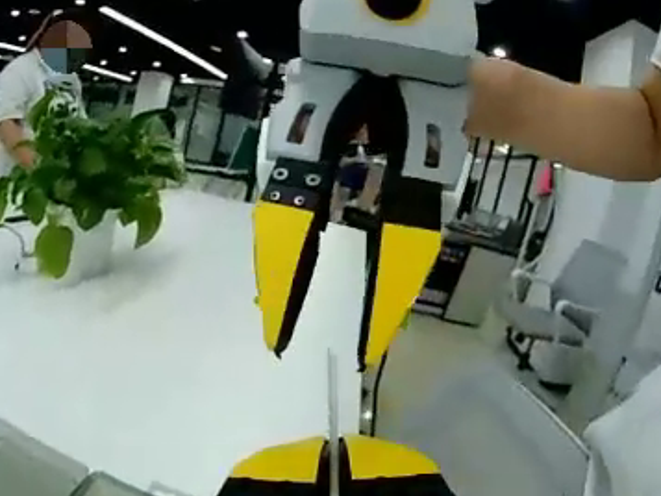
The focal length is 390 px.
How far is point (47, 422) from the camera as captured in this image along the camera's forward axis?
26.8cm

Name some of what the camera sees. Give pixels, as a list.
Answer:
- divider [334, 391]

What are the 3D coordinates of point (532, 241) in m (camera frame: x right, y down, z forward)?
(1.595, -0.064, 2.798)

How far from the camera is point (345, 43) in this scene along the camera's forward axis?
15.4cm

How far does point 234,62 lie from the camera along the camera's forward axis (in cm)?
192.3

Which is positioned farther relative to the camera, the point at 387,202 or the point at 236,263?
the point at 236,263

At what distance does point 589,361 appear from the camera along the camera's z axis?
5.388 ft

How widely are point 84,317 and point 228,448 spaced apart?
1.006ft

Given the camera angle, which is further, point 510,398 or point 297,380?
point 297,380

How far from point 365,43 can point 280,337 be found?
0.125m

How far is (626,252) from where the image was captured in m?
1.571

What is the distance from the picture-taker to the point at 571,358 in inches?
72.43

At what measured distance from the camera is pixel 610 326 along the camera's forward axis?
154.5 centimetres

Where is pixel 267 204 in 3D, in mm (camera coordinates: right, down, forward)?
(-22, -15, 134)

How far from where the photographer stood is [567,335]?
1.777 meters

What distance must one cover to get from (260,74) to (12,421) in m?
2.033

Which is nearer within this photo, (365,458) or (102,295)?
(365,458)

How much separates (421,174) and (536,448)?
7.87 inches
